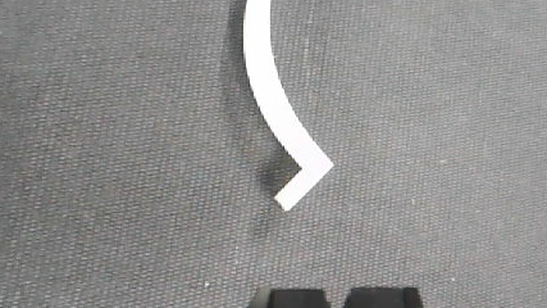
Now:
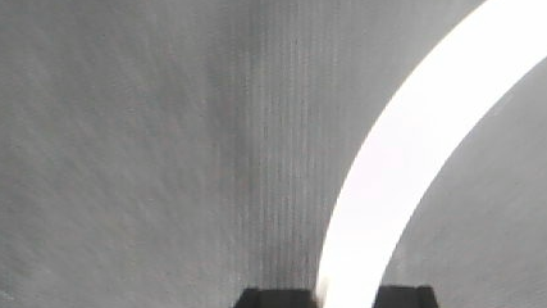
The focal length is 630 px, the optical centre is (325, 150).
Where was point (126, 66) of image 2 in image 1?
out of view
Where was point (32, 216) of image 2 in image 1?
out of view
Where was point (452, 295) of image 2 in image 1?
[341, 54]
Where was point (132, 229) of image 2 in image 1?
out of view
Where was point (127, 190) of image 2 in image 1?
out of view
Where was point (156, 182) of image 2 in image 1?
out of view
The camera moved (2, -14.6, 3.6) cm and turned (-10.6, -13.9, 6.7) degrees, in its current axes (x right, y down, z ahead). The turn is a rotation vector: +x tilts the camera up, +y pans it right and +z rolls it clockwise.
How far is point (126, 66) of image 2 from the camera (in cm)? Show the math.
In image 1: out of view, so can't triangulate
Depth ~ 21.3 cm
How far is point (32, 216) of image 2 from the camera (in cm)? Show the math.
In image 1: out of view, so can't triangulate
Depth ~ 21.8 cm
